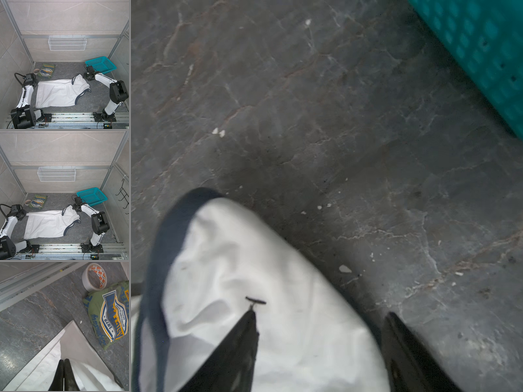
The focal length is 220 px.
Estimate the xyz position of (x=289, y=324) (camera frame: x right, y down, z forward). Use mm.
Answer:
(-27, 86, 157)

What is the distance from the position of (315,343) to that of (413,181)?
0.126 metres

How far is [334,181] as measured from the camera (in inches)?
6.41

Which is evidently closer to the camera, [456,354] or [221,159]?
[456,354]

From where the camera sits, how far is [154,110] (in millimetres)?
201

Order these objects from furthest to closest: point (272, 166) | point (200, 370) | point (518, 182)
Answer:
point (272, 166)
point (518, 182)
point (200, 370)

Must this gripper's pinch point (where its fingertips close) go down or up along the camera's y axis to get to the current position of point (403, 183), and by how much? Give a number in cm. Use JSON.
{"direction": "up", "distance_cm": 5.8}

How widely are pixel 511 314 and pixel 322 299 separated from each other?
11.9cm

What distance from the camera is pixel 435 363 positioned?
0.065 m

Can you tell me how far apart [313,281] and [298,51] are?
0.162 metres

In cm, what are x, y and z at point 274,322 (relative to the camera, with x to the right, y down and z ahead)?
(-3.8, 8.6, 15.9)

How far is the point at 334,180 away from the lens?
0.163 meters

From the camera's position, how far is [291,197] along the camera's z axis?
171 mm

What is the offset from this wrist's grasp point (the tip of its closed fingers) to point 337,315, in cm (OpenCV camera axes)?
(1.0, 2.7, 5.7)

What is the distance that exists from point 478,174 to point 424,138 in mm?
39

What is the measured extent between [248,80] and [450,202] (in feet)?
0.575

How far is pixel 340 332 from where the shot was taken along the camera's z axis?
15.1cm

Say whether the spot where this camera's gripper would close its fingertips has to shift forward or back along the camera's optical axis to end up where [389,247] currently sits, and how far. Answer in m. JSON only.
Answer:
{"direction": "forward", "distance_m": 0.060}

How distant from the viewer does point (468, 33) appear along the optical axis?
103mm

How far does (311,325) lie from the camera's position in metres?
0.154

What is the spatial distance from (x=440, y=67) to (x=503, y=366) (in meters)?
0.183

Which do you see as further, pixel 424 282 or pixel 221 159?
pixel 221 159

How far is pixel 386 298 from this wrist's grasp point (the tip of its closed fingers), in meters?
0.077

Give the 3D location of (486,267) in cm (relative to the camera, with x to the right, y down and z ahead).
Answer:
(10.1, 4.2, 14.1)

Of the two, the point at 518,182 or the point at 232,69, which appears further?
the point at 232,69

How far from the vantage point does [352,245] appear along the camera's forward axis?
16.0 cm

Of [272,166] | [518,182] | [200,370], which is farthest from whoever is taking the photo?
[272,166]
